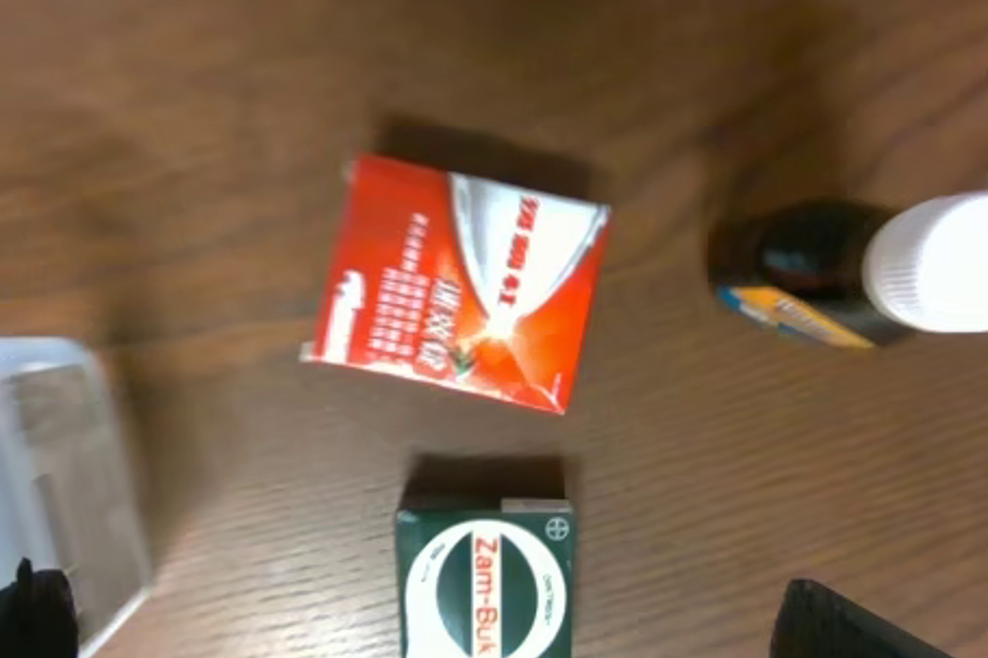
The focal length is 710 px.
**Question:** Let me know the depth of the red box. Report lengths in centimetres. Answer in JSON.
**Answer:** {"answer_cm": 23.3}

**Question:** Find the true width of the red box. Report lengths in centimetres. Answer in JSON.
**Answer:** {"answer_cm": 8.5}

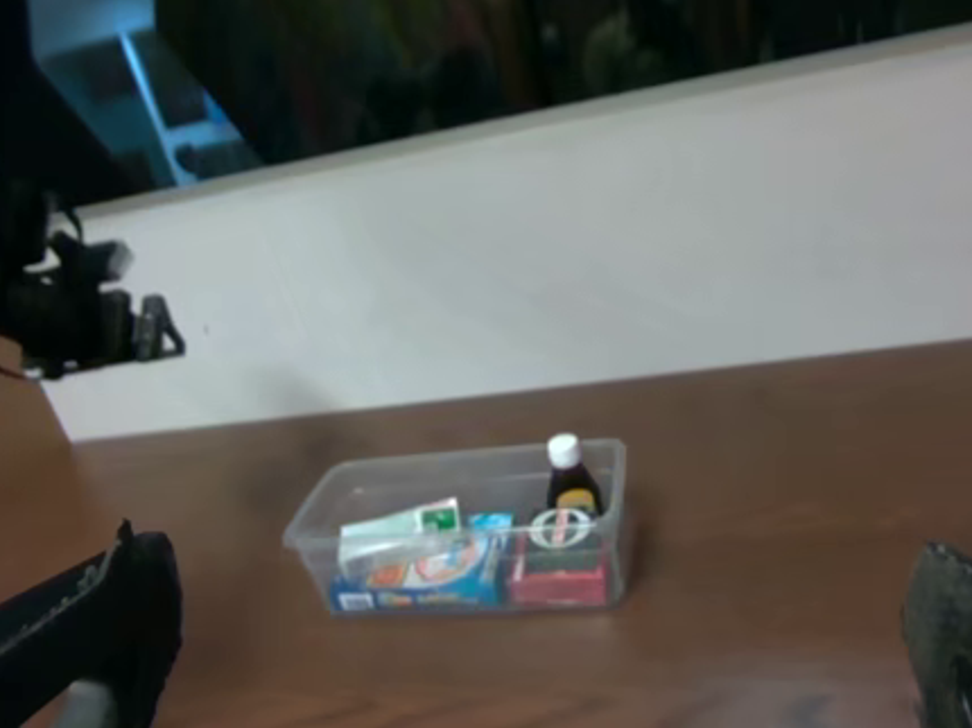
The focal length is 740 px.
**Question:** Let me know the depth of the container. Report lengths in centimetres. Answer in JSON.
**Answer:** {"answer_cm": 65.7}

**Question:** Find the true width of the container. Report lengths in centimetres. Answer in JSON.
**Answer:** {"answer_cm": 16.1}

